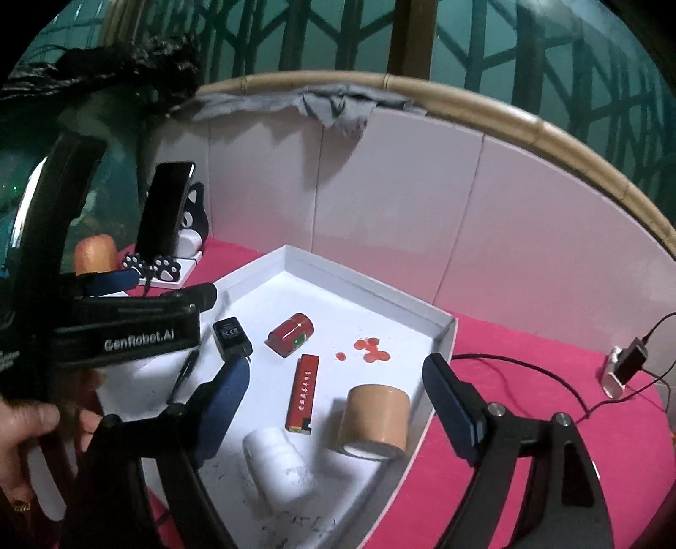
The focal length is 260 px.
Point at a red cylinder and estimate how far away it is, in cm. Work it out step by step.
Pixel: (292, 335)
Edges: (272, 349), (310, 320)
Span in pixels = sqrt((310 - 272)**2 + (349 - 320)**2) = 48 px
Physical span ~ 4.9 cm
Distance = focal length * physical span / span in pixels = 260 * 4.9 / 48 = 26.5 cm
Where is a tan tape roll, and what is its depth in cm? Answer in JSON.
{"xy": [376, 416], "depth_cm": 16.2}
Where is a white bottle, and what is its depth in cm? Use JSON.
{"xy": [279, 465], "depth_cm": 13.4}
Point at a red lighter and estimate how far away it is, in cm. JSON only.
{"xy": [302, 393], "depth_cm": 20.8}
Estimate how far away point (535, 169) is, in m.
0.22
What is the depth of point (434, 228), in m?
0.31
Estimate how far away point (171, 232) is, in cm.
30.4
